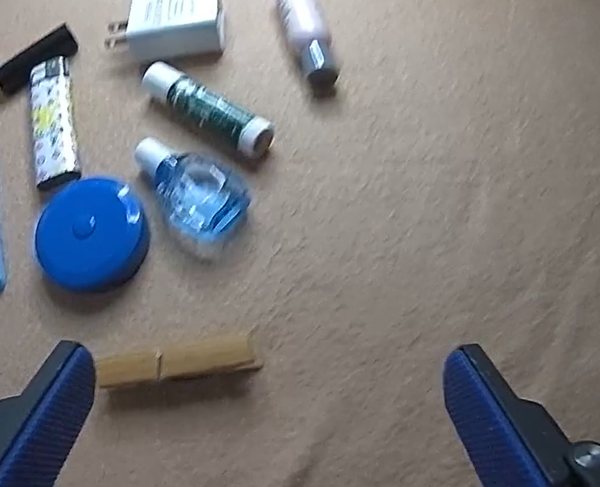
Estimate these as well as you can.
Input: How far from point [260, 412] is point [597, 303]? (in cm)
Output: 14.1 centimetres.
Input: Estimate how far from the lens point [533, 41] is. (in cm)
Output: 24.0 centimetres.
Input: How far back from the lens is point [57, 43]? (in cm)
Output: 24.4 centimetres.
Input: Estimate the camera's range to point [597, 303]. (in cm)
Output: 18.2 centimetres.
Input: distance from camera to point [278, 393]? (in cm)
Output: 17.8 centimetres.
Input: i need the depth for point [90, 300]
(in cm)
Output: 19.5 centimetres.
